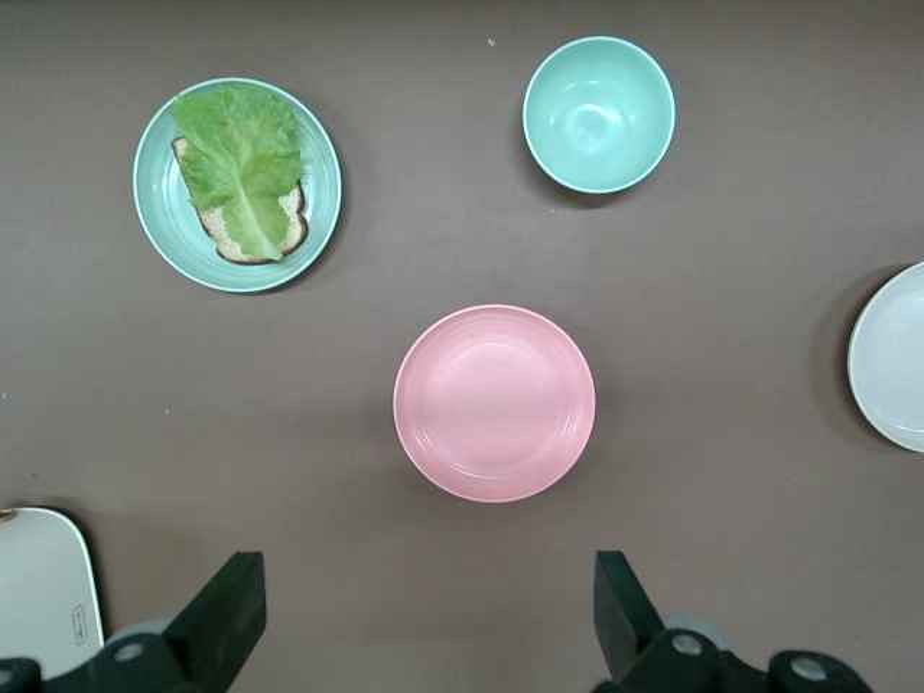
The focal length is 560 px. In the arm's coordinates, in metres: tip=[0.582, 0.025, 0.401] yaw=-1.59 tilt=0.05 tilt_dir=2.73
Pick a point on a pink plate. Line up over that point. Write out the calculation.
Pink plate: pixel (494, 403)
Going straight down, the gripper lands at: (464, 360)
Error right in the picture ≈ 0.030 m
Error up in the picture ≈ -0.044 m
Picture right, in the arm's axes = (cos(yaw), sin(yaw)) = (cos(-1.59), sin(-1.59)) = (-0.019, -1.000)
Picture up, in the arm's axes = (-sin(yaw), cos(yaw)) = (1.000, -0.019)
Move = error right × picture right + error up × picture up = 0.030 × (-0.019, -1.000) + (-0.044) × (1.000, -0.019) = (-0.045, -0.029) m
New position = tip + move = (0.582, 0.025) + (-0.045, -0.029) = (0.537, -0.004) m
Distance to move = √((-0.045)² + (-0.029)²) = 0.054 m
Lined up before moving (within 0.02 m)? 0.054 ≥ 0.02, so no
